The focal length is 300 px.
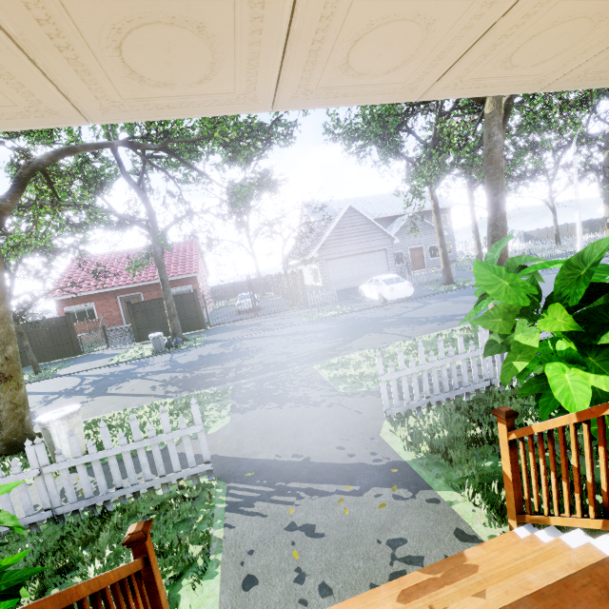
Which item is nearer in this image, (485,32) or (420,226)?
(485,32)

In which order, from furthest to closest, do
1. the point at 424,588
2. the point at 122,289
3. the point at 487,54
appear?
the point at 122,289
the point at 424,588
the point at 487,54

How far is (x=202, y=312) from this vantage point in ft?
62.3

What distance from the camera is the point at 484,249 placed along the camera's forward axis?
4272 centimetres

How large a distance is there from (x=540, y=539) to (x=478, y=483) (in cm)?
102

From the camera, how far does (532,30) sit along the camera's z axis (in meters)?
1.54

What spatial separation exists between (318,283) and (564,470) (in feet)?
70.7

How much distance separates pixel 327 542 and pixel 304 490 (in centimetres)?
84

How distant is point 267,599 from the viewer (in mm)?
2512

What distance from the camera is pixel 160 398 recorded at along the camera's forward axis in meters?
8.55

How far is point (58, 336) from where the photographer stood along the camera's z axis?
17.3 m

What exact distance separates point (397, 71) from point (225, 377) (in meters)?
8.89

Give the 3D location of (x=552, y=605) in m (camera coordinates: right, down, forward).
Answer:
(1.24, 1.51, 1.53)

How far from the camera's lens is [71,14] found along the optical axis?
102 centimetres

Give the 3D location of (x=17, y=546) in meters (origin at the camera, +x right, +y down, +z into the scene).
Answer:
(-3.27, 2.76, 3.47)

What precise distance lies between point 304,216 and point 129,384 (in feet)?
92.8

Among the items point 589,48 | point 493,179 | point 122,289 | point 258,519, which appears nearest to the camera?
point 589,48

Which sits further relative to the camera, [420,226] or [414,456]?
[420,226]

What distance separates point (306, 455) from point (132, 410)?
212 inches

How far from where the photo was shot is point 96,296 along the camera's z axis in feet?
74.0

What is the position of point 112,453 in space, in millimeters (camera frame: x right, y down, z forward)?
(-2526, 1962, 4012)

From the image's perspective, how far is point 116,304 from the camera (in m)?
22.9

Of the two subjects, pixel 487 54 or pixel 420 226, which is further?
pixel 420 226
